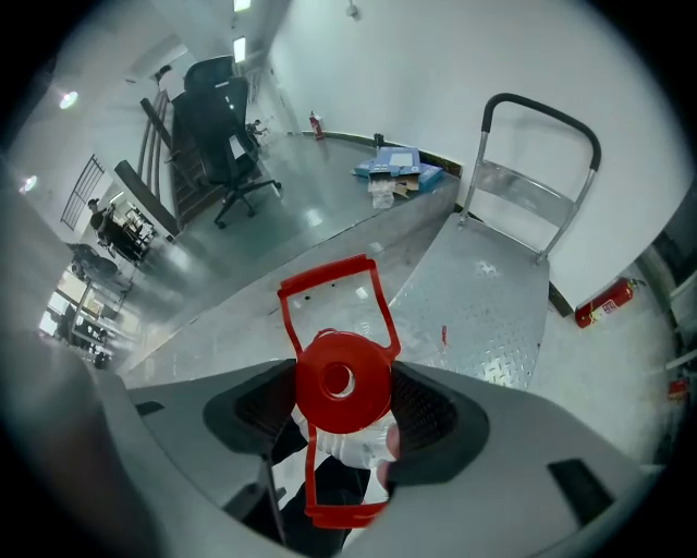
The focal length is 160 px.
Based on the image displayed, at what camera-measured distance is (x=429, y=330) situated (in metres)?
0.546

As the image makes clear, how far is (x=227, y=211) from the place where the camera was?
1.312 metres

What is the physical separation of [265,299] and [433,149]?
144.8cm

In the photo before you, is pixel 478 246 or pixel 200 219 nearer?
pixel 478 246

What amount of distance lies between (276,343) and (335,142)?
2.355 meters

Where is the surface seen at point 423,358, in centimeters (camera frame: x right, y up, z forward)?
(25.7, -26.1, 50.3)

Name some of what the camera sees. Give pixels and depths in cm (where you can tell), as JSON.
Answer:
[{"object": "red carry handle", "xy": [326, 293], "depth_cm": 93.7}, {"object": "red cap", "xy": [342, 381]}]

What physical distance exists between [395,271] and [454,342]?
1.675 ft

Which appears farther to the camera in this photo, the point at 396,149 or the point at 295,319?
the point at 396,149

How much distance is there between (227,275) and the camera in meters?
0.805

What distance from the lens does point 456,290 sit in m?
0.600

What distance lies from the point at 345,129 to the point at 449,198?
159.0 cm

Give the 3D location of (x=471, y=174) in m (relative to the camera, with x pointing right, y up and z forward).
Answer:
(0.756, 0.651, 0.766)

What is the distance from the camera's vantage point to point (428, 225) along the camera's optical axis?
3.436ft

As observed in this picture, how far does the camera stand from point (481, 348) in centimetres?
46.3

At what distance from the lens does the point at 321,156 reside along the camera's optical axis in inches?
59.59

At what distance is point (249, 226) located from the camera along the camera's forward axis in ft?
3.382

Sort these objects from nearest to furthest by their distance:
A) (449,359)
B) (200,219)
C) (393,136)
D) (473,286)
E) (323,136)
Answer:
(449,359), (473,286), (393,136), (200,219), (323,136)
